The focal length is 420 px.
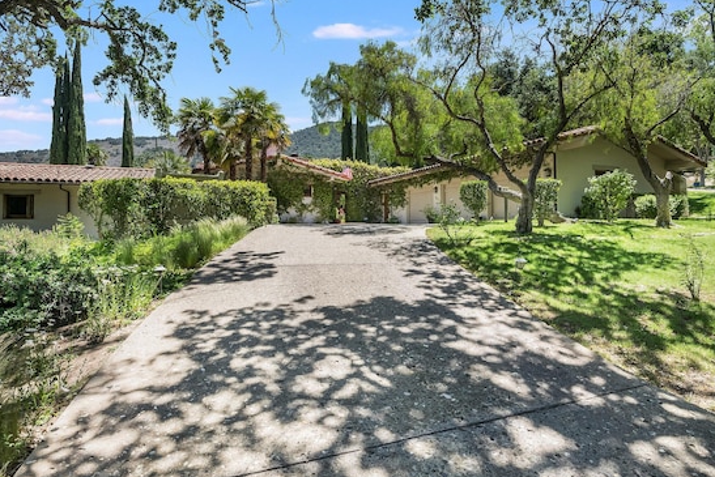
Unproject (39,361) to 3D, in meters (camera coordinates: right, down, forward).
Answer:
(-2.91, 1.12, 3.78)

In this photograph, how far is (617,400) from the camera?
11.9 feet

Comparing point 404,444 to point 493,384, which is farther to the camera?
point 493,384

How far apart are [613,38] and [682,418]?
10.7 meters

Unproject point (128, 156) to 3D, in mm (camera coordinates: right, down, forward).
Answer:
(-21198, -7644, 38029)

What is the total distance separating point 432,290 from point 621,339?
2.76 meters

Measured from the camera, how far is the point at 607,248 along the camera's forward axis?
9.71 meters

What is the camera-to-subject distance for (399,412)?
3392 millimetres

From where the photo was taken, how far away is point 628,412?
3.45 metres

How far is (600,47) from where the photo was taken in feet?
36.5

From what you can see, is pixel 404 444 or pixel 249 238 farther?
pixel 249 238

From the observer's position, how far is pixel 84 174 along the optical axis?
22.1 m

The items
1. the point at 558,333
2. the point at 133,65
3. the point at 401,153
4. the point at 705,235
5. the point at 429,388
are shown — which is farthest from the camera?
the point at 401,153

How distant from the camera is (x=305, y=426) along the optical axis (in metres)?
3.18

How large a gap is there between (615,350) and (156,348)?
5069 millimetres

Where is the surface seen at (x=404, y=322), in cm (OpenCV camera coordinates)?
(61, 109, 546)

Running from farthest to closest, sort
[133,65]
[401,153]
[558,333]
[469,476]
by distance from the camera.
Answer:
1. [401,153]
2. [133,65]
3. [558,333]
4. [469,476]

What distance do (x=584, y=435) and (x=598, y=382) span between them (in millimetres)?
1018

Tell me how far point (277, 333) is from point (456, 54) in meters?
10.2

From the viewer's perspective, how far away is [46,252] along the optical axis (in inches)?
311

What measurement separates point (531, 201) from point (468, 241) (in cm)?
275

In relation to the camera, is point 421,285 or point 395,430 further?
point 421,285

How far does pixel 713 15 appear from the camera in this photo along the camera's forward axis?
51.8 ft
